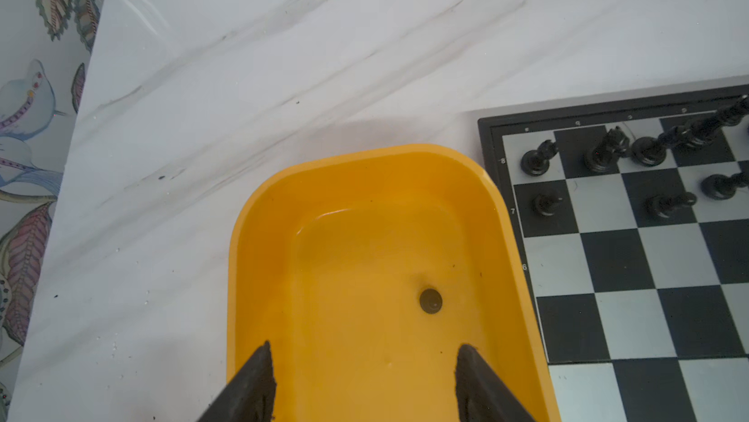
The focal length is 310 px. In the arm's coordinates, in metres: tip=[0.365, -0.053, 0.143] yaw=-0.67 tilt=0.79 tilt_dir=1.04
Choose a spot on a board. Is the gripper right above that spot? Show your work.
Board: at (670, 303)
Going straight down, the gripper lands at: (388, 326)
Error right in the picture ≈ 0.172 m
Error up in the picture ≈ 0.014 m
Picture right, in the arm's axes = (cos(yaw), sin(yaw)) = (cos(-0.67), sin(-0.67)) = (0.784, -0.621)
Picture up, in the arm's axes = (-sin(yaw), cos(yaw)) = (0.621, 0.784)
Move = error right × picture right + error up × picture up = 0.172 × (0.784, -0.621) + 0.014 × (0.621, 0.784) = (0.144, -0.096) m
New position = tip + move = (0.365, -0.053) + (0.144, -0.096) = (0.509, -0.149) m
Length of the move = √(0.144² + (-0.096)²) = 0.173 m
Lined up (within 0.02 m)? 0.173 ≥ 0.02, so no
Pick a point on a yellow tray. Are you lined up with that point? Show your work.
Yellow tray: at (237, 255)
Going straight down, the gripper lands at: (388, 326)
Error right in the picture ≈ -0.084 m
Error up in the picture ≈ 0.042 m
Picture right, in the arm's axes = (cos(yaw), sin(yaw)) = (cos(-0.67), sin(-0.67)) = (0.784, -0.621)
Picture up, in the arm's axes = (-sin(yaw), cos(yaw)) = (0.621, 0.784)
Move = error right × picture right + error up × picture up = -0.084 × (0.784, -0.621) + 0.042 × (0.621, 0.784) = (-0.040, 0.085) m
New position = tip + move = (0.365, -0.053) + (-0.040, 0.085) = (0.325, 0.032) m
Length of the move = √((-0.040)² + 0.085²) = 0.094 m
Lined up (within 0.02 m)? 0.094 ≥ 0.02, so no
